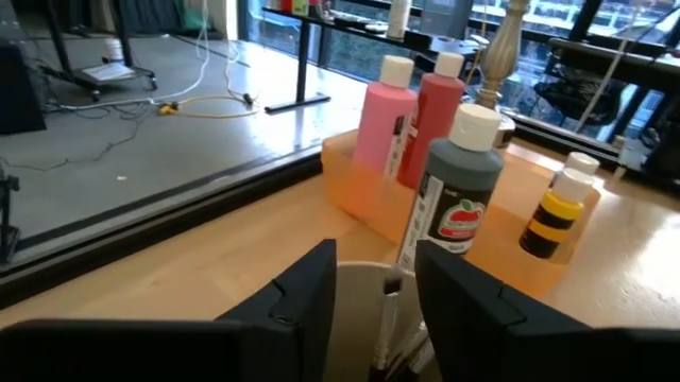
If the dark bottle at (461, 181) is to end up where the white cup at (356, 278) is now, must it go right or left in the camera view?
left
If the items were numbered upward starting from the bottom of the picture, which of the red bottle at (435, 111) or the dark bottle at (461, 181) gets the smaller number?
the dark bottle
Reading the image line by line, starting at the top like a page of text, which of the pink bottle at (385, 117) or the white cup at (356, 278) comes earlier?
the pink bottle
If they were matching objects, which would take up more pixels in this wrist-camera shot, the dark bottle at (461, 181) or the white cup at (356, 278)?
the white cup
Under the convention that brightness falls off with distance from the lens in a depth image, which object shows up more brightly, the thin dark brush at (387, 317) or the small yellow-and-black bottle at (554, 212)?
the thin dark brush
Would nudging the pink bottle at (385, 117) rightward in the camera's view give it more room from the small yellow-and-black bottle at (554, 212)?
no
